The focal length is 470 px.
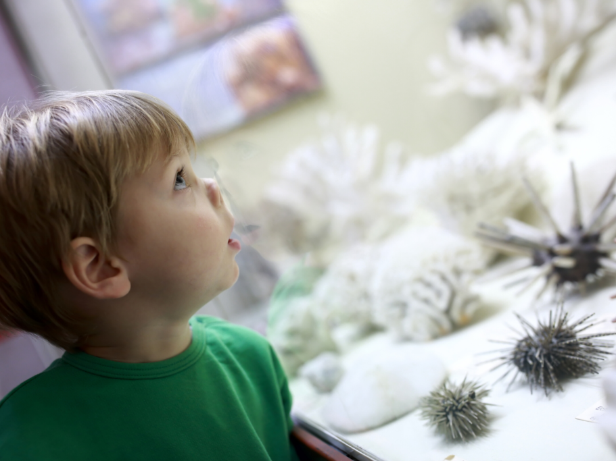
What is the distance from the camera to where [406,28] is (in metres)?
1.27

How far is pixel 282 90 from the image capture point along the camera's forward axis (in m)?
1.07

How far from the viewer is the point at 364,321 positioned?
0.98 meters

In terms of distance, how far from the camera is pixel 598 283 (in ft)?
2.30

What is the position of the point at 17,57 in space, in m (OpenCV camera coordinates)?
(-0.62, -0.37, 0.99)

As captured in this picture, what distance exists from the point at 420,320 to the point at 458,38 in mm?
1001

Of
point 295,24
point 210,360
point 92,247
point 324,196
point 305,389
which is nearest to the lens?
point 92,247

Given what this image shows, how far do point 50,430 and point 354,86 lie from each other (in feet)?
3.32

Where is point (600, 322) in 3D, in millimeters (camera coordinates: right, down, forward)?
(341, 108, 565)

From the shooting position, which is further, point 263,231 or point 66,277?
point 263,231

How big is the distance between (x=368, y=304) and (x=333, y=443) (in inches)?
13.2

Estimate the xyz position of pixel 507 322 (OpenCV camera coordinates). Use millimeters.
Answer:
(293, 135, 708)

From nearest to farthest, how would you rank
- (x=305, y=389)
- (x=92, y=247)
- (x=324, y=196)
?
(x=92, y=247) → (x=305, y=389) → (x=324, y=196)

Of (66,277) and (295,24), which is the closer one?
(66,277)

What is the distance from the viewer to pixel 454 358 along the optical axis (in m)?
0.70

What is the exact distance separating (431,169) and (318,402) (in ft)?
1.92

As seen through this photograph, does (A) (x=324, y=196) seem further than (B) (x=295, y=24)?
Yes

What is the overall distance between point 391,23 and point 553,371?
0.96 m

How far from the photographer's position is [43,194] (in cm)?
47

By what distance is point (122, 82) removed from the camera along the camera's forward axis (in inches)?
39.4

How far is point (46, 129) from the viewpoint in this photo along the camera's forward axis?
49 cm

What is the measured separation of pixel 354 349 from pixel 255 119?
1.74ft

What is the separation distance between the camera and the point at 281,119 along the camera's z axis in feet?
3.58
